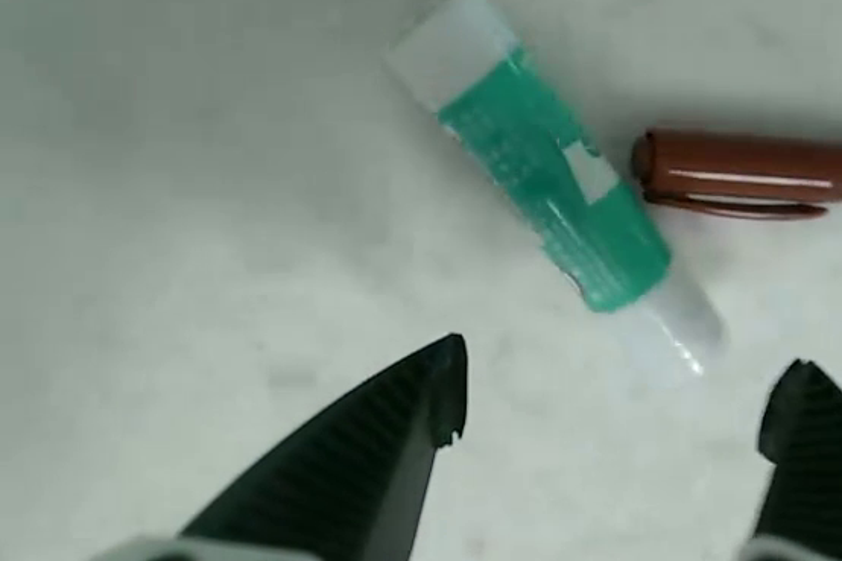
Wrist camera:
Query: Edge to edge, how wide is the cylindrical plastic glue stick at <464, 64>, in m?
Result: 0.022m or so.
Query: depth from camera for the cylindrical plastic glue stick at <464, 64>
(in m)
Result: The camera is 0.144m from the cylindrical plastic glue stick at <464, 64>.
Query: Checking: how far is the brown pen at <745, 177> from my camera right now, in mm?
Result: Somewhere near 160mm.
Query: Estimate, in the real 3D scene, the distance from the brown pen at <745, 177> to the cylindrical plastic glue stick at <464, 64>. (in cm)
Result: Estimated: 7.0cm.
